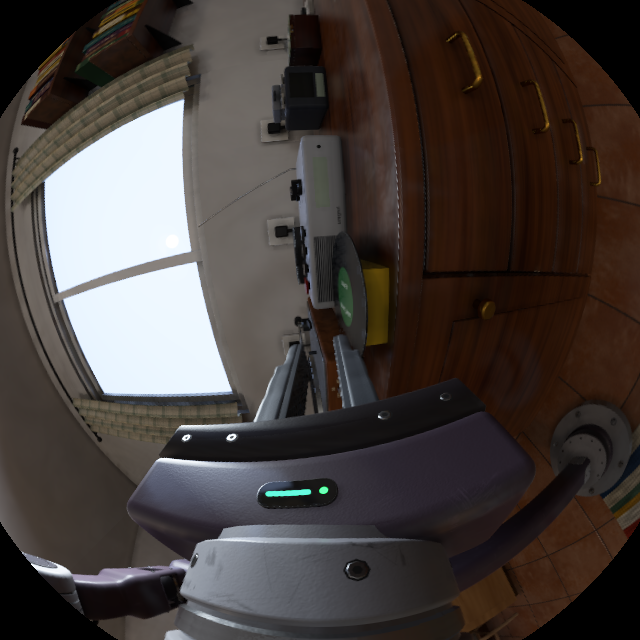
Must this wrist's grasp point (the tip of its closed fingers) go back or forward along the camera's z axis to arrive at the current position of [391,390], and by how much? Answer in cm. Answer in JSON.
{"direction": "forward", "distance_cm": 9.4}

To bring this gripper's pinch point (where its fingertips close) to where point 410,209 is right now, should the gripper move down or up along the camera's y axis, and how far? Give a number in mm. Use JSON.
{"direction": "up", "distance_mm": 132}

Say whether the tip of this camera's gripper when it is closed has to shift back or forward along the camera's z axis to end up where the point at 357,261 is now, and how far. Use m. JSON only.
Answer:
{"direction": "forward", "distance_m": 0.040}

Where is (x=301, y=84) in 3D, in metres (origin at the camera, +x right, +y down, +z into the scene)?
(-0.038, -0.482, 0.287)

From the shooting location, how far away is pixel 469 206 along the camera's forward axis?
20.3cm

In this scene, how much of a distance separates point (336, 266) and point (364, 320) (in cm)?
13.2

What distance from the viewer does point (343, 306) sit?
317 millimetres

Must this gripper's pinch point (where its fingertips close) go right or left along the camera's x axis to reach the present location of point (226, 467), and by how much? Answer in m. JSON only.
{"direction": "left", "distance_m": 0.027}

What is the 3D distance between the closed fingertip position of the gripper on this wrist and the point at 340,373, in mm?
66

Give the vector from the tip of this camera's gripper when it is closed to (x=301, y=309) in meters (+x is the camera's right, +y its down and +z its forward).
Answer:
(-0.065, -0.063, 0.601)

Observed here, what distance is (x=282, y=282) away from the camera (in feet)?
2.414

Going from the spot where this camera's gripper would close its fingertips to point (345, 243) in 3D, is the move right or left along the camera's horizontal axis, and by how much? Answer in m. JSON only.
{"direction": "right", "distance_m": 0.029}

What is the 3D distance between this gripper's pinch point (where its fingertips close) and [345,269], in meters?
0.134

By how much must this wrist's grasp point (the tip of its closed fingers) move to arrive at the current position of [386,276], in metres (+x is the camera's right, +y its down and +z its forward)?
(0.071, -0.074, 0.053)

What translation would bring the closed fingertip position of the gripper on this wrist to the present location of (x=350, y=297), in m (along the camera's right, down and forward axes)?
(0.036, -0.054, 0.088)

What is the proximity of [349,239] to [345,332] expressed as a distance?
13.6cm

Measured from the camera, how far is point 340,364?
0.129 metres

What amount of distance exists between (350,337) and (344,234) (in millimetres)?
131

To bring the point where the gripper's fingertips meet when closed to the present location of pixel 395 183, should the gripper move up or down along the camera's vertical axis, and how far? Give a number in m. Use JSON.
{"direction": "up", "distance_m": 0.157}

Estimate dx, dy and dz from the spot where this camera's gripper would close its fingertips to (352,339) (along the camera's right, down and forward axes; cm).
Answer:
(4.0, -0.2, 10.3)
